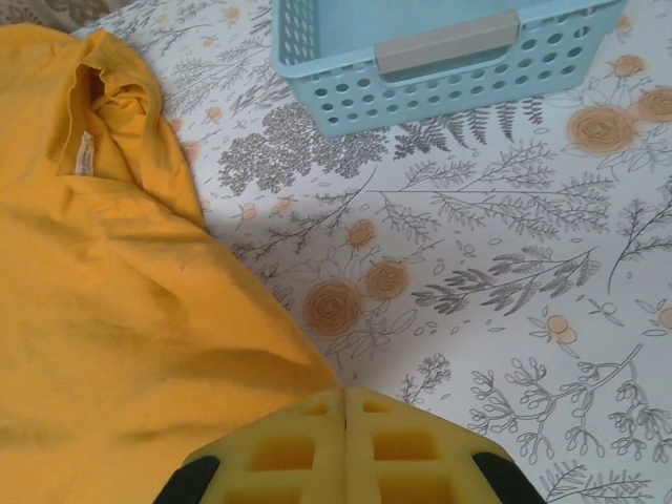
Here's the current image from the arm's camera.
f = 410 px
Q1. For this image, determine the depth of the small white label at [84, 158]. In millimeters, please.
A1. Roughly 356 mm.

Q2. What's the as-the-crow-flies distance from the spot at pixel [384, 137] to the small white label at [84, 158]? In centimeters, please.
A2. Roughly 26.2 cm.

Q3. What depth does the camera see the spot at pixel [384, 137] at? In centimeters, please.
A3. Roughly 31.4 cm.

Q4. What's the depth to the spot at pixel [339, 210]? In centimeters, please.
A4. Roughly 30.0 cm.

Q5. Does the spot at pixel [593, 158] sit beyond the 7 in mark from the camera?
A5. Yes.

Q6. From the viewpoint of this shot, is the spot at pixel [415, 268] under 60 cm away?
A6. Yes.

